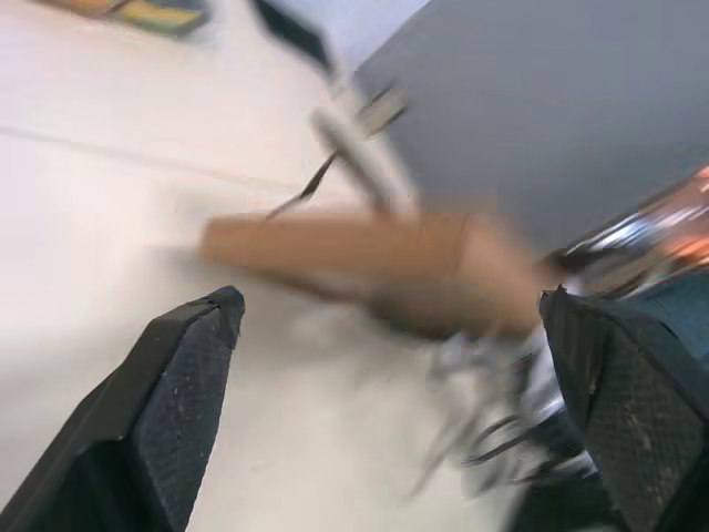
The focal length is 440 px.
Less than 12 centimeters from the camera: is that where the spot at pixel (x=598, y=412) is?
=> Yes.
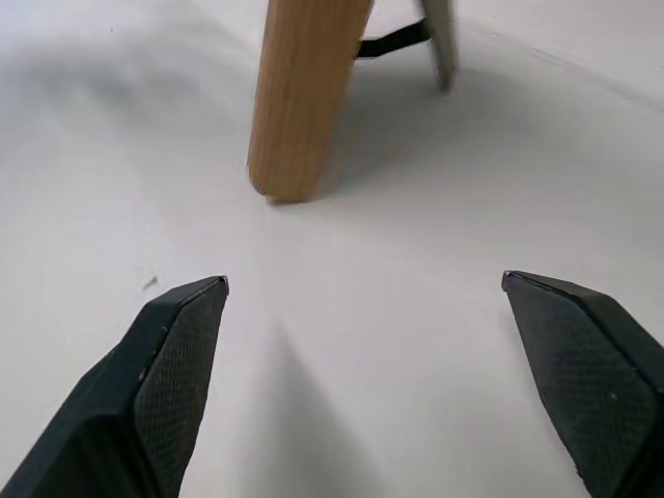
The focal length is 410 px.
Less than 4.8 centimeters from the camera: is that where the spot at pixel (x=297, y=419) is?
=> No.
